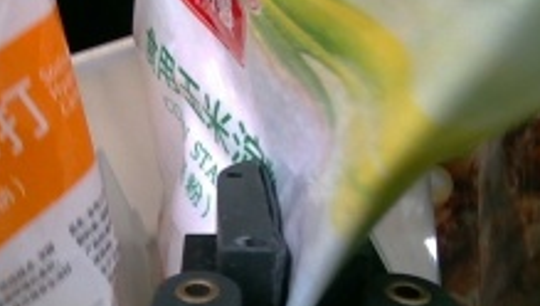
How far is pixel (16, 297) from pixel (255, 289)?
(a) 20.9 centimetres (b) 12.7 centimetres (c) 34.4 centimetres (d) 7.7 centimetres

d

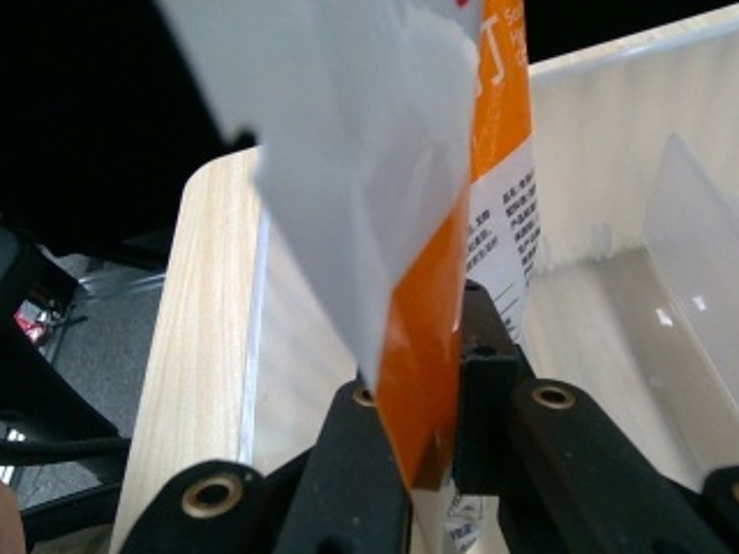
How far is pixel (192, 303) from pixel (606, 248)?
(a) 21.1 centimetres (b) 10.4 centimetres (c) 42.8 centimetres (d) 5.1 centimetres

a

